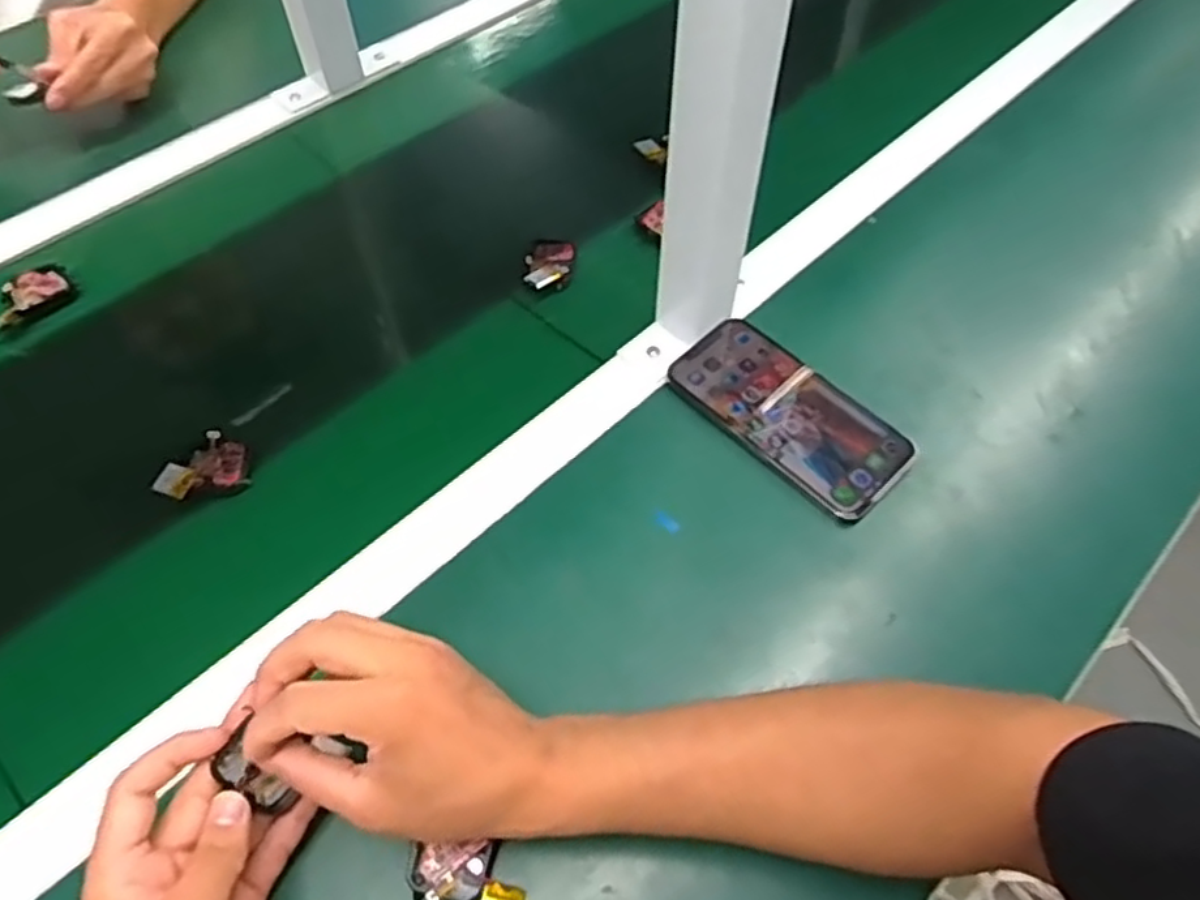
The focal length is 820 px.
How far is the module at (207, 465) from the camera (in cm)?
51.6
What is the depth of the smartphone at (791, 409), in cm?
54.0
